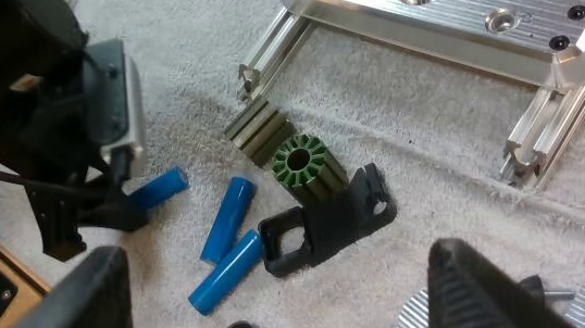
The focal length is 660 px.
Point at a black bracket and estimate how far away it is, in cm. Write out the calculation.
Pixel: (357, 212)
Edges: (264, 256), (388, 190)
Size in pixels = √((388 - 264)² + (256 - 190)²) = 140 px
Real size ≈ 9.3 cm
Depth = focal length · real size / size in pixels = 660 · 9.3 / 140 = 43.8 cm
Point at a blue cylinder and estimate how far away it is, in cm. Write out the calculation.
Pixel: (238, 263)
Edges: (195, 308), (260, 238)
Size in pixels = √((260 - 195)² + (308 - 238)²) = 96 px
Real size ≈ 6.4 cm
Depth = focal length · real size / size in pixels = 660 · 6.4 / 96 = 44.0 cm
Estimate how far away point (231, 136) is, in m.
0.483
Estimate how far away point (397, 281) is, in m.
0.406
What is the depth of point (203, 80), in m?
0.587
